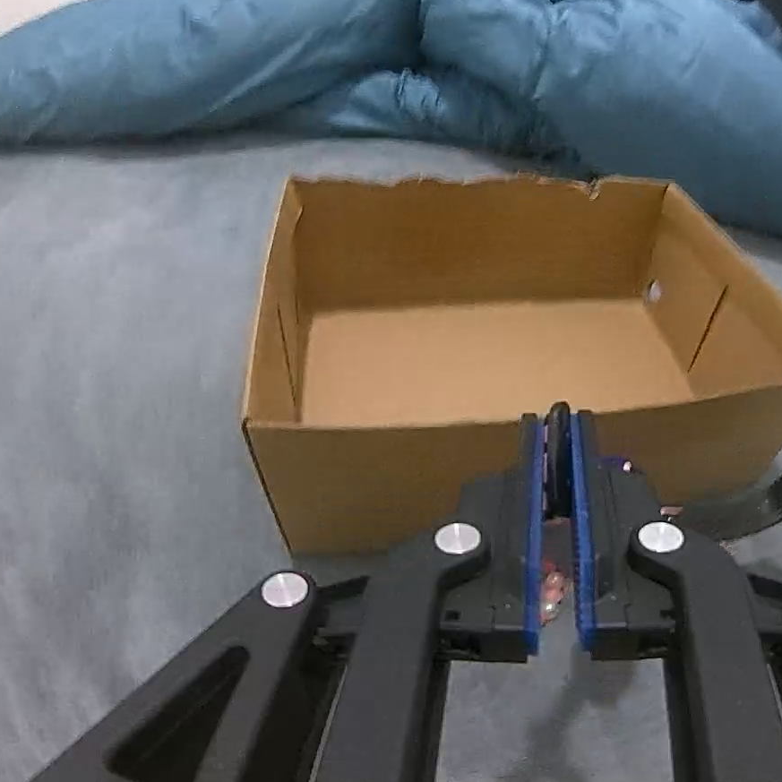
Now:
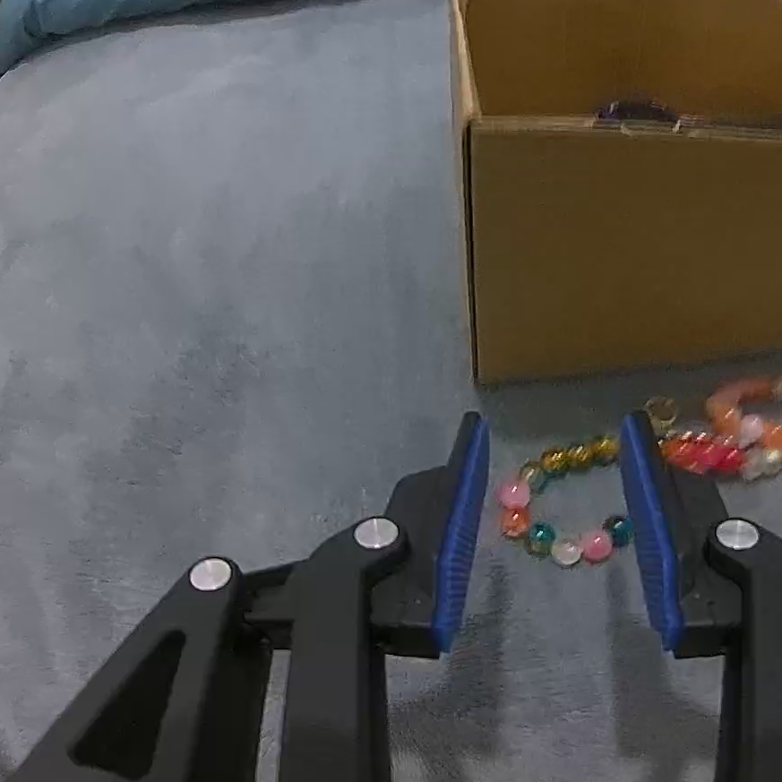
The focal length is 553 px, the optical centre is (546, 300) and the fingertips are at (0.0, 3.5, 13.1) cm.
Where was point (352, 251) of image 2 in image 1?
[209, 431]
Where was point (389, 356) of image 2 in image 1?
[232, 526]
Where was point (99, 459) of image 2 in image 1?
[36, 587]
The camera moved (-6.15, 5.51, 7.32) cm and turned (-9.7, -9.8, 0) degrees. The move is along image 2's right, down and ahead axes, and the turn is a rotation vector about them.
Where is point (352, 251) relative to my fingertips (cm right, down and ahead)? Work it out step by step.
In image 1: (209, 431)
Lens distortion: too large to triangulate
Depth by eye: about 25.9 cm
Right of the camera: about -9.5 cm
Down from the camera: about -2.4 cm
Offset = (right, down, depth) - fingertips = (-9.5, -2.4, 25.9) - (0.0, 3.5, 13.1) = (-9.5, -5.9, 12.8) cm
Is that point where the fingertips would close? no
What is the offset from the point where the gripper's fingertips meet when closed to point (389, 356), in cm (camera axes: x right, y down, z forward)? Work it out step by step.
In image 1: (232, 526)
Lens distortion: too large to triangulate
Depth by eye: about 21.7 cm
Right of the camera: about -6.4 cm
Down from the camera: about 2.2 cm
Offset = (right, down, depth) - fingertips = (-6.4, 2.2, 21.7) - (0.0, 3.5, 13.1) = (-6.4, -1.3, 8.6) cm
Is that point where the fingertips would close? no
